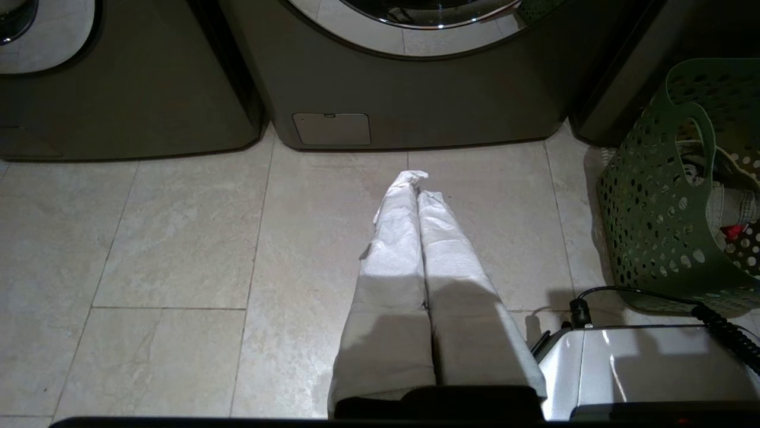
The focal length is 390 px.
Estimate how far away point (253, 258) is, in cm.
82.2
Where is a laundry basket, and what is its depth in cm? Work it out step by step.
Position in the image: (668, 259)
Endpoints: (678, 65), (678, 296)
Span in pixels = 296 − 65 = 231 px
Actual span ≈ 37.1 cm
Distance = focal length × actual span / span in pixels = 390 × 37.1 / 231 = 62.6 cm
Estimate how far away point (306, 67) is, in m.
0.686
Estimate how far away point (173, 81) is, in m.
0.713
